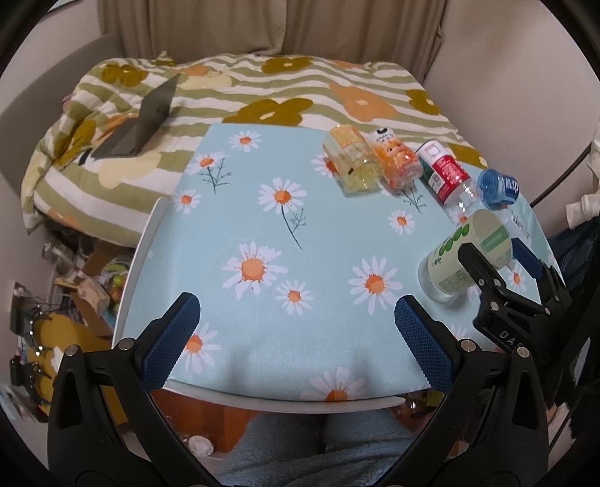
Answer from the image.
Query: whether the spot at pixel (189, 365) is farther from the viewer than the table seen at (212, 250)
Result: No.
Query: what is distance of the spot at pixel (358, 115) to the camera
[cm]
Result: 75.7
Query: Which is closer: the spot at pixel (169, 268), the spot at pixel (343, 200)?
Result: spot at pixel (169, 268)
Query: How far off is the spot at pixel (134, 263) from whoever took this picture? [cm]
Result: 18.5
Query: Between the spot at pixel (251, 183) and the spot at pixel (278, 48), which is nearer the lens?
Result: spot at pixel (251, 183)
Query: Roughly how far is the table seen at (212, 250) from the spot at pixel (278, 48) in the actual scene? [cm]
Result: 129.8
